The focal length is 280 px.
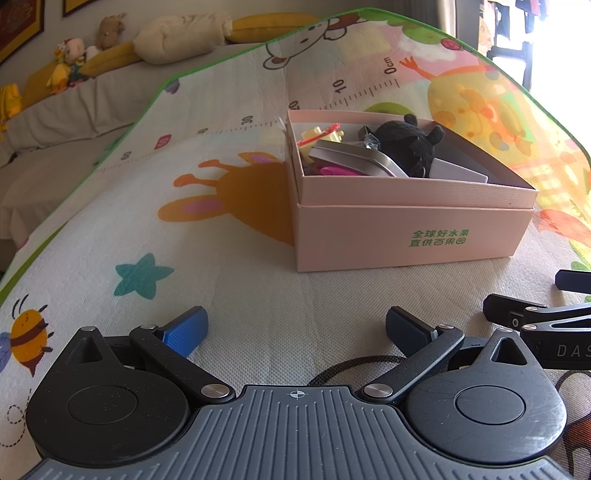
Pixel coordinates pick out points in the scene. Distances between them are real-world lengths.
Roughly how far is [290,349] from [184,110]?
0.643m

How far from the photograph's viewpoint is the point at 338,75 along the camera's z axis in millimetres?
458

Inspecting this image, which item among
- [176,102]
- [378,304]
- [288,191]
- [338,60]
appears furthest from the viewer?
[176,102]

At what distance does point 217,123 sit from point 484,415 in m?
0.621

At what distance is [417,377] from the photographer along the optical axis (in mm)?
65

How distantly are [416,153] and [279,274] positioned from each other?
0.171 m

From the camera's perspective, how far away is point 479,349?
8.0 centimetres

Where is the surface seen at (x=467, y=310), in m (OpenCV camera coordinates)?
(0.115, 0.045, 0.156)

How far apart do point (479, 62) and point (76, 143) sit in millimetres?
1422

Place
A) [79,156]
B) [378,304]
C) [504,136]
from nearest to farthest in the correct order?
[378,304] → [504,136] → [79,156]

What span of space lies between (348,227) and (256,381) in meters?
0.096

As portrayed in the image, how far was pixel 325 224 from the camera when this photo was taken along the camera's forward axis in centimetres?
15.1

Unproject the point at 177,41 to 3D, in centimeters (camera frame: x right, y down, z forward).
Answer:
(-43.9, -74.9, 75.4)

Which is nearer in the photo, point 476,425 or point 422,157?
point 476,425

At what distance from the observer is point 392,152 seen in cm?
25.4

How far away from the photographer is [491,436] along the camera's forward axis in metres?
0.036

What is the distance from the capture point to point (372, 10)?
451 millimetres

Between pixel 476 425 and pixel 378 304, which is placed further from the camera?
pixel 378 304

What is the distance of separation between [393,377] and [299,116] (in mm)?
278

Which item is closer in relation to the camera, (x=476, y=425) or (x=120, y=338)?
(x=476, y=425)

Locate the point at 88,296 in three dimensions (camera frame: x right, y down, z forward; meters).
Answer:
(-0.146, 0.038, 0.152)

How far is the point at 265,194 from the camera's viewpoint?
0.264 metres

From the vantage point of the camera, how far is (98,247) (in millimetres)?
194
